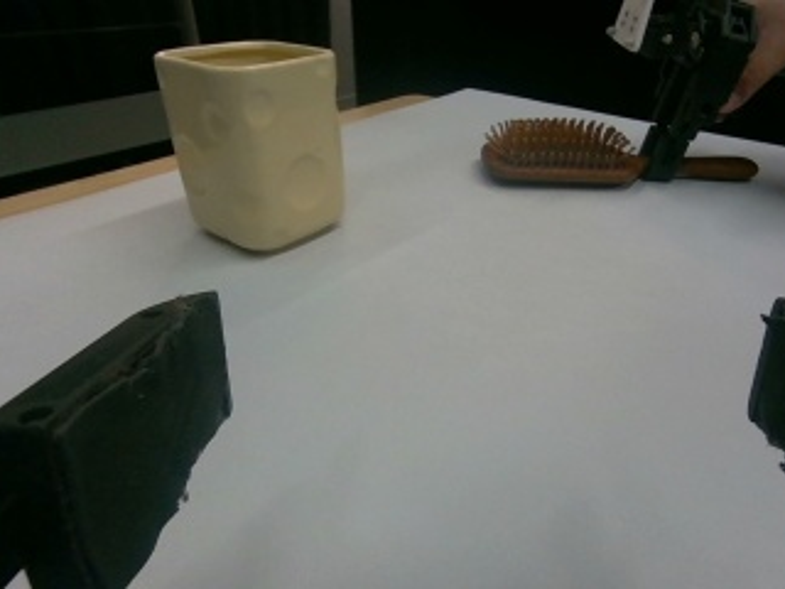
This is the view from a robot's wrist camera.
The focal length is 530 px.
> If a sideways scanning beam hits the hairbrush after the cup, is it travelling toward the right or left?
right
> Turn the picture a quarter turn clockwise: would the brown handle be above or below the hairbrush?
below
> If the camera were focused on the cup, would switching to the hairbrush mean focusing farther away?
yes
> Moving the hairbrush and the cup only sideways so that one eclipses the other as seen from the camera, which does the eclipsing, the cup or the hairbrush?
the cup
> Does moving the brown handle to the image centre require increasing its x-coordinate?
no
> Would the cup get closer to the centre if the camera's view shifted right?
no
